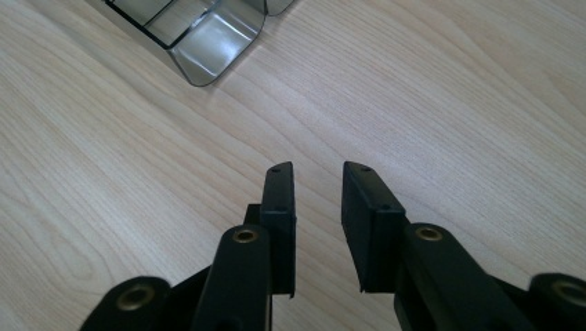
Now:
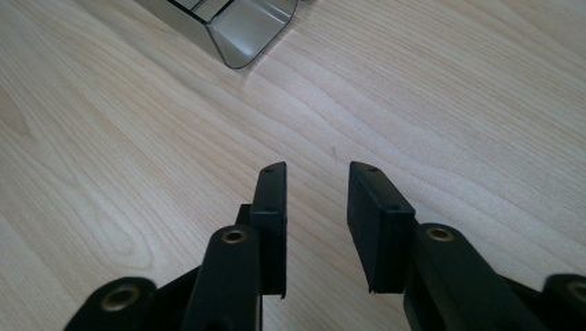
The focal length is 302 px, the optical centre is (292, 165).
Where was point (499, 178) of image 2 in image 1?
[450, 204]
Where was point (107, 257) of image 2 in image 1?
[64, 282]
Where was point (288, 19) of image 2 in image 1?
[255, 35]
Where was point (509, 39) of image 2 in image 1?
[466, 67]
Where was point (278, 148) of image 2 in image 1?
[243, 170]
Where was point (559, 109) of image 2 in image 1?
[505, 139]
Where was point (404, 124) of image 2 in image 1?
[366, 149]
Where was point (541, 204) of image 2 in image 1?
[484, 229]
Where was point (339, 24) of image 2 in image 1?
[307, 42]
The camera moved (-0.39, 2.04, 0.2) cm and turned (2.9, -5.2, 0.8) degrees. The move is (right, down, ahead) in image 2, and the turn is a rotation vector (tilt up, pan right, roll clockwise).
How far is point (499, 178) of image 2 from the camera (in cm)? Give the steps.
Same point in image 1: (450, 204)
Lens distortion: small
With the camera's turn undone = (450, 204) rotated by (-2.9, 5.2, -0.8) degrees = (489, 220)
Disparity in y = 220 - 178 = 42 px
Pixels from centre = 220 - 165 = 55 px
Depth = (focal length · move down - pixels from centre · move ahead) / disparity = (302 · 2.04 - 55 · 0.2) / 42 = (616.08 - 11) / 42 = 605.08 / 42 = 14.4 cm
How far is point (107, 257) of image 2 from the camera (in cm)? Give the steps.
Same point in image 1: (64, 282)
Lens distortion: small
With the camera's turn undone = (64, 282) rotated by (-2.9, 5.2, -0.8) degrees = (102, 295)
Disparity in y = 295 - 257 = 38 px
Pixels from centre = 295 - 165 = 130 px
Depth = (focal length · move down - pixels from centre · move ahead) / disparity = (302 · 2.04 - 130 · 0.2) / 38 = (616.08 - 26) / 38 = 590.08 / 38 = 15.5 cm
